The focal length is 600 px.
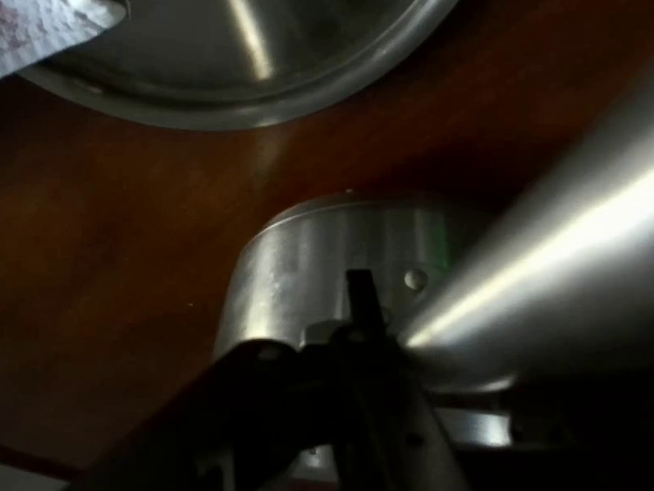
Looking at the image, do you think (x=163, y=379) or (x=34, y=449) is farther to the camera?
(x=34, y=449)

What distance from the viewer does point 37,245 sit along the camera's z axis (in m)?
0.28

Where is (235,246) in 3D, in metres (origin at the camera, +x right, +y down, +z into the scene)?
(-0.041, 0.001, 0.272)

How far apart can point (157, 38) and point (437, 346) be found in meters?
0.14

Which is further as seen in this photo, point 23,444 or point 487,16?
point 23,444

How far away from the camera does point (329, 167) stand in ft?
0.77

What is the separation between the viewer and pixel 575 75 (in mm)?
199

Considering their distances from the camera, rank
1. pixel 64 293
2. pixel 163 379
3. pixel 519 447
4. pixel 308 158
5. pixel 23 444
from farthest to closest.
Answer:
pixel 23 444, pixel 163 379, pixel 64 293, pixel 308 158, pixel 519 447

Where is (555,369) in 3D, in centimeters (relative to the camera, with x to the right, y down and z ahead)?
(3.8, 2.1, 10.3)

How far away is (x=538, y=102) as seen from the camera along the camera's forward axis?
8.18 inches

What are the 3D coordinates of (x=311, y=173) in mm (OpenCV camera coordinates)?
(-6, -28, 237)

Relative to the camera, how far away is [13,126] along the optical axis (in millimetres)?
227

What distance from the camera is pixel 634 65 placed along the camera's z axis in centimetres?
19.6

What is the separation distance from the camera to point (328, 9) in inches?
7.33

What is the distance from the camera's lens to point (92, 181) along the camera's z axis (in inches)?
9.70

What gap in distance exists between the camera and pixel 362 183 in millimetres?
240

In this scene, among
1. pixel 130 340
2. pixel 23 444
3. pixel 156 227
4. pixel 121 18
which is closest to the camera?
pixel 121 18

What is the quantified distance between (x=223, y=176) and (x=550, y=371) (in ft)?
0.54

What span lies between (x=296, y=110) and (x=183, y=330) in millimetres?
162

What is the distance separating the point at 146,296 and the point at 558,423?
246 millimetres

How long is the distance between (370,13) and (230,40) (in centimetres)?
4.7

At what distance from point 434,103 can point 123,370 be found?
251mm

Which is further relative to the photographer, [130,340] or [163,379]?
[163,379]
